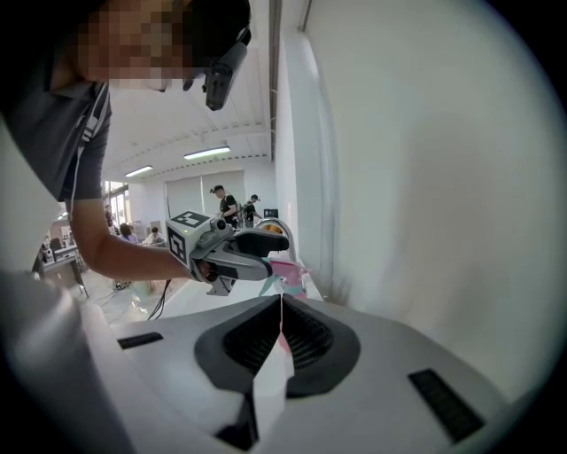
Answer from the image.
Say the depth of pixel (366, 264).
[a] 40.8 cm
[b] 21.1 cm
[a] 40.8 cm

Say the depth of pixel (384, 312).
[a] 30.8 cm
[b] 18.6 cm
[a] 30.8 cm

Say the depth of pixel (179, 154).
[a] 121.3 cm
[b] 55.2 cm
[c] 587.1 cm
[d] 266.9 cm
[d] 266.9 cm

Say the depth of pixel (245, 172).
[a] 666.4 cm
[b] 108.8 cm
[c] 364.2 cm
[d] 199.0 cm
[c] 364.2 cm

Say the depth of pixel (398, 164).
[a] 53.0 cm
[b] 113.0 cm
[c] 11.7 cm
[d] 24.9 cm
[d] 24.9 cm

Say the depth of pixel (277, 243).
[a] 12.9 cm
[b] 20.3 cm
[b] 20.3 cm

